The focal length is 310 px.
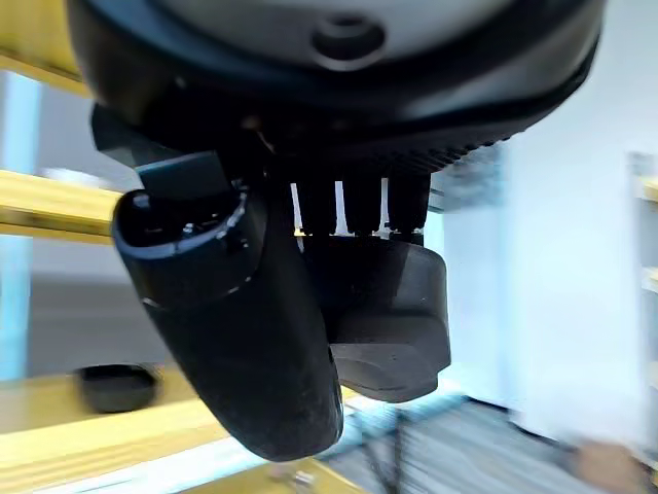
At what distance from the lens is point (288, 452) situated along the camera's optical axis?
0.091 m

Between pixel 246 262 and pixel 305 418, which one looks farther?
pixel 305 418

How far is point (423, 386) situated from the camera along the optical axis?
0.110 metres

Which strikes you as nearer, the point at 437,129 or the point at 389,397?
the point at 437,129

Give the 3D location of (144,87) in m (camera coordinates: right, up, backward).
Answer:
(-0.028, 0.025, -0.047)

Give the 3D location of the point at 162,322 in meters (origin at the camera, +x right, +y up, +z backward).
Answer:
(-0.032, -0.013, -0.061)

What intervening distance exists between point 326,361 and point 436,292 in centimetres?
4.4

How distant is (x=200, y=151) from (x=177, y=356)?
43 millimetres

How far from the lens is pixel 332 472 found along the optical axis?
97.4cm

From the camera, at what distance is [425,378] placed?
0.107 meters

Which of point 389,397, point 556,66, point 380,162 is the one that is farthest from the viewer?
point 389,397

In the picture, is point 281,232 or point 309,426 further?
point 309,426

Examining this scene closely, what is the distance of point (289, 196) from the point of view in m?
0.068

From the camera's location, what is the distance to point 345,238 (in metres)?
0.124

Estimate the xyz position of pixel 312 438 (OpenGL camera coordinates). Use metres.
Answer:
(-0.005, -0.052, -0.089)

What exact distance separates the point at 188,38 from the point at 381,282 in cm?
7.8

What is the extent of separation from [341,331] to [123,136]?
0.070 metres

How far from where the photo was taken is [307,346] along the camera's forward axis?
7.2 cm

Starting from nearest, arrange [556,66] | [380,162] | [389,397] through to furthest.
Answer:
[556,66], [380,162], [389,397]

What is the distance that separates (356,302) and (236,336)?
0.135 ft

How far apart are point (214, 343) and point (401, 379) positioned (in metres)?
0.069

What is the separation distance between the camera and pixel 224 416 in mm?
80

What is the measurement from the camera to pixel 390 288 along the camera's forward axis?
0.323ft
